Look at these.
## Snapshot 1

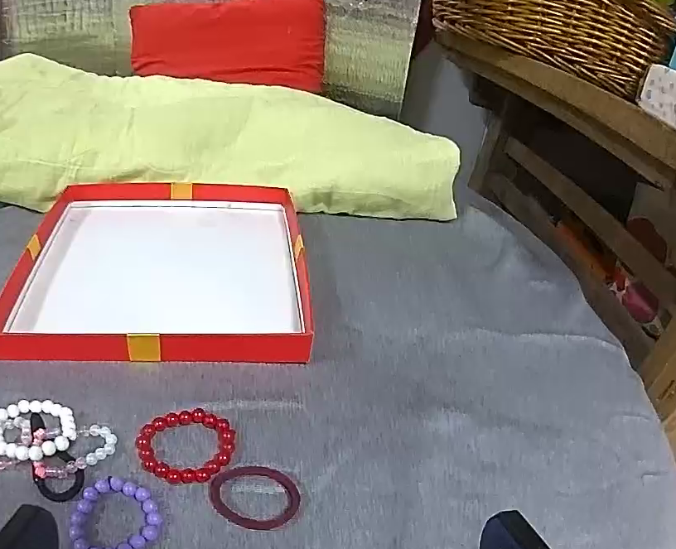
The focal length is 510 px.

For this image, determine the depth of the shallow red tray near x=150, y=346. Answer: 36.0 cm.
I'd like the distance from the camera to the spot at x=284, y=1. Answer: 97.9 cm.
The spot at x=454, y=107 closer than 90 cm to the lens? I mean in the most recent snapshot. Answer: No.
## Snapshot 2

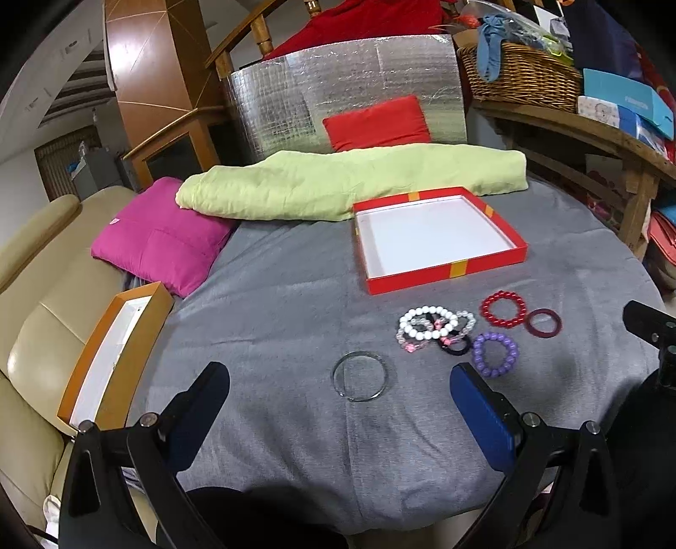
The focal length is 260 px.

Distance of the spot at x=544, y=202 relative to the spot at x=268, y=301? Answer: 67.4 cm.
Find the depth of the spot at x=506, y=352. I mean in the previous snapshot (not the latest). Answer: 46.7 cm.
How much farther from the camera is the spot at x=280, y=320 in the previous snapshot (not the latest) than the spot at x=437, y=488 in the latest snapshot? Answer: 26.2 cm.
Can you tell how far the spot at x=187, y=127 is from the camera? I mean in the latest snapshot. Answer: 73.6 cm.
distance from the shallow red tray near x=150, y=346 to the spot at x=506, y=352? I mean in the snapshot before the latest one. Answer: 32.1 cm.
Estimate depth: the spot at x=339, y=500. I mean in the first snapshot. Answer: 29.9 cm.
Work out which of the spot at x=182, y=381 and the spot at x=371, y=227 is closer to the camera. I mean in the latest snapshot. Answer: The spot at x=182, y=381.
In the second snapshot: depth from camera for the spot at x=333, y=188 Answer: 54.3 cm.
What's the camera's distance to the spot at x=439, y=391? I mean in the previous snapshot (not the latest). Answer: 40.4 cm.
